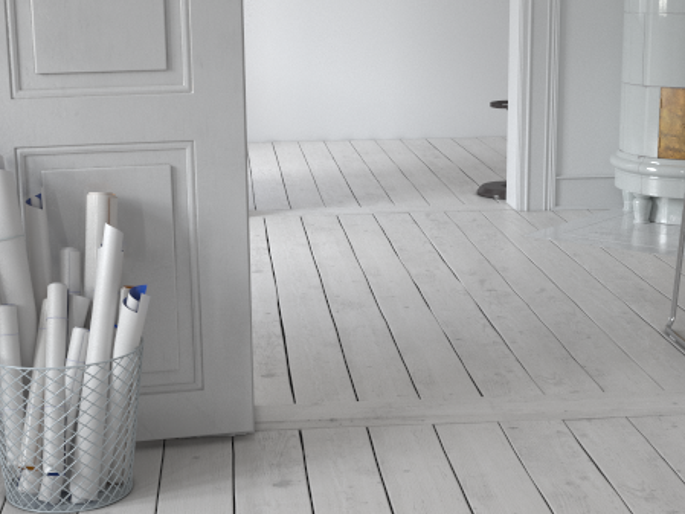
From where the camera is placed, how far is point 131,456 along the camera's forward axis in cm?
309

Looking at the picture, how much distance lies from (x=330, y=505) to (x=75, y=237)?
34.8 inches

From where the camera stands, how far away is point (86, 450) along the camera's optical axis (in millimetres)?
2958

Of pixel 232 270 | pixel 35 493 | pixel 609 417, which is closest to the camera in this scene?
pixel 35 493

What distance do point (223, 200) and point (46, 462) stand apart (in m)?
0.77

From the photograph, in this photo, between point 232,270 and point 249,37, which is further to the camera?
point 249,37

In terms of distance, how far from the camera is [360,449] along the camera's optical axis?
3.37 meters

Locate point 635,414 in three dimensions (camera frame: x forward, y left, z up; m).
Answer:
(3.61, -0.78, -0.42)

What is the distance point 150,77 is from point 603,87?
3.70 meters

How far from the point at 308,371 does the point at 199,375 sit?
0.70 metres

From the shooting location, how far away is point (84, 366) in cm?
304

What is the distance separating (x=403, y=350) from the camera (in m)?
4.23

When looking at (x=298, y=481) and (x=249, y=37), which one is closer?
(x=298, y=481)

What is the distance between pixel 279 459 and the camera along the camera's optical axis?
10.8 ft

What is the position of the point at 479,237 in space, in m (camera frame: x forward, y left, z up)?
(5.94, -0.60, 0.09)

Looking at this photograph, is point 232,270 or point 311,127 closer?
point 232,270

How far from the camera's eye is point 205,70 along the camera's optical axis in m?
3.22

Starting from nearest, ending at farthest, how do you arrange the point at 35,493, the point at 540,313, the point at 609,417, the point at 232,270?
the point at 35,493, the point at 232,270, the point at 609,417, the point at 540,313

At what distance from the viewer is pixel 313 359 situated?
13.6 feet

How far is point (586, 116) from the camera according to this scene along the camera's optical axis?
6.49 metres

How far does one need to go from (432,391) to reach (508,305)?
100 centimetres

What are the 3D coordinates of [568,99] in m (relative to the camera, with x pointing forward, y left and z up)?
(6.47, -1.07, 0.75)

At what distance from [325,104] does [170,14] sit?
599 cm
